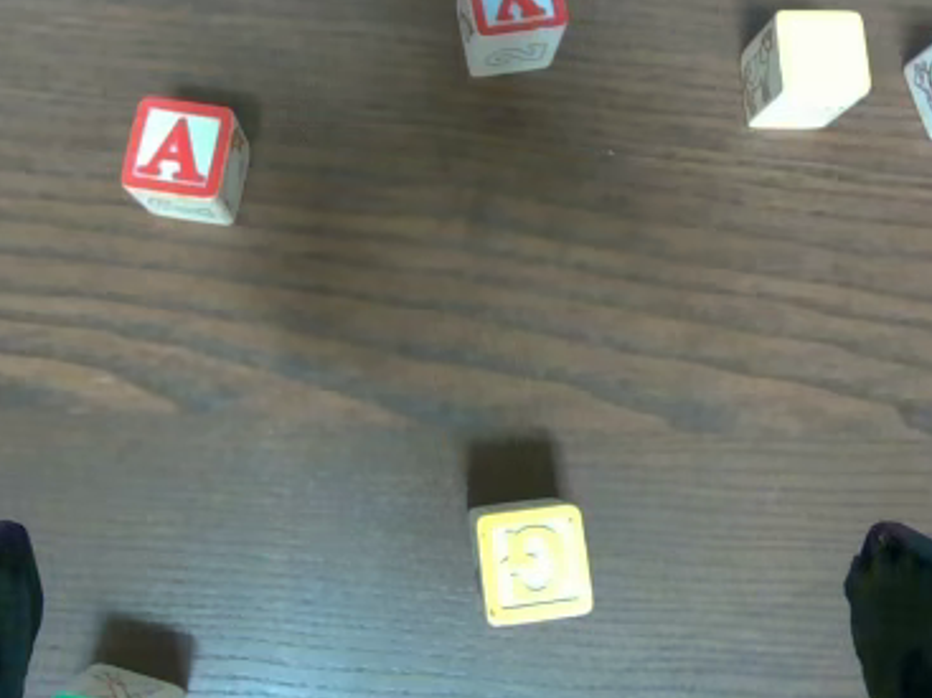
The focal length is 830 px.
Camera view: the yellow cube located at (524, 534) left or right of the gripper?
=> Right
How much does the wrist need to advance for the fingertips to be even with the yellow cube located at (524, 534) (millimeters)?
=> ~107 mm
